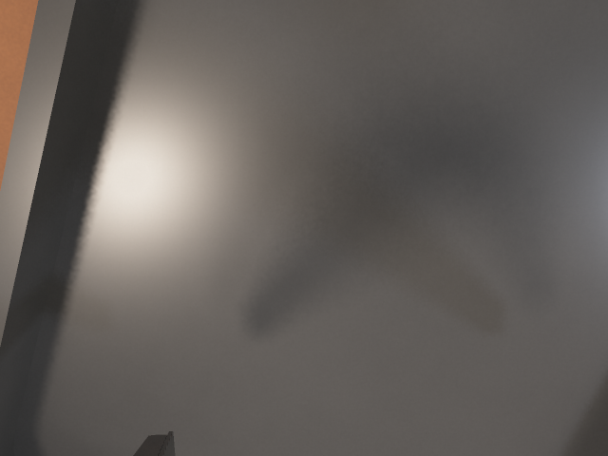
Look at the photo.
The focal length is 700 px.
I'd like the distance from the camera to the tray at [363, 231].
15.8 cm.
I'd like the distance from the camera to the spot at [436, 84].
14.6 cm.
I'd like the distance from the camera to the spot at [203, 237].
16.1 cm.
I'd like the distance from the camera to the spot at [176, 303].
16.8 cm.
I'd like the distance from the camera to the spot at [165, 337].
17.1 cm.
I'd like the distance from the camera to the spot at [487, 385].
16.9 cm.
